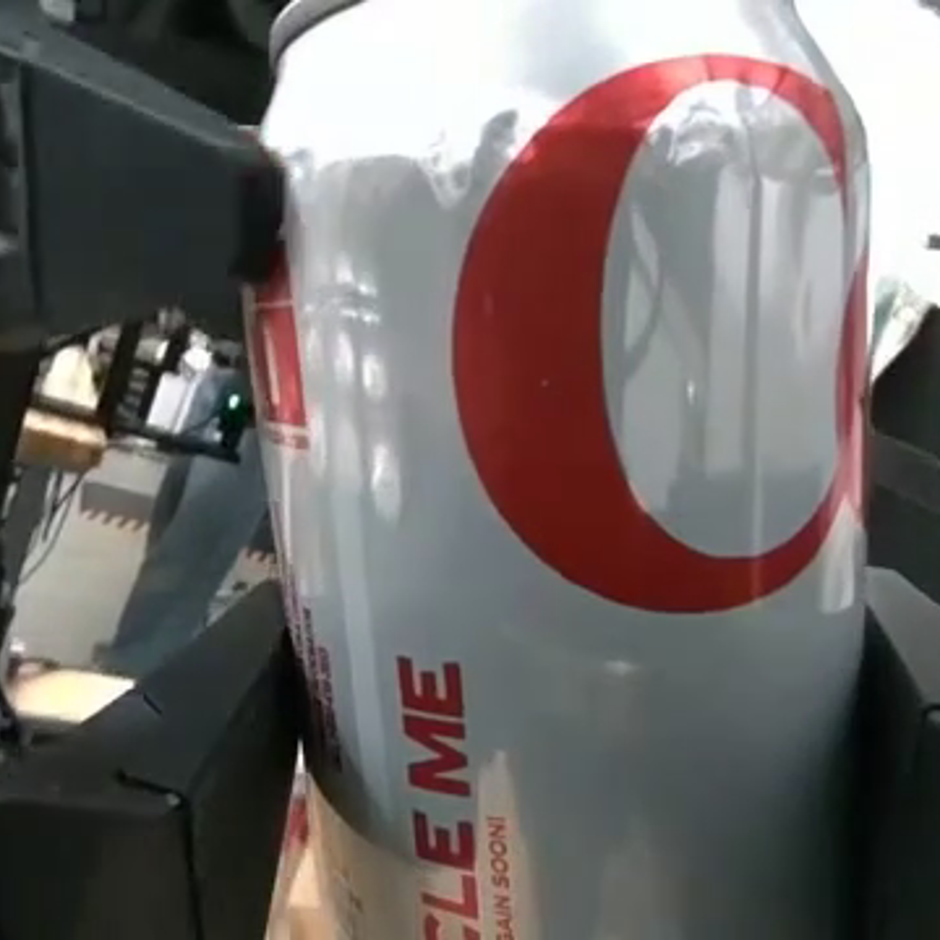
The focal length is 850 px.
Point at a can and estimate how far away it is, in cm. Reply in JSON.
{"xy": [560, 309], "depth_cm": 6.7}
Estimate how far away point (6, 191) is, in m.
0.10
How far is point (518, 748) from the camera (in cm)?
7.7
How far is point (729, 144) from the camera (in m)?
0.07
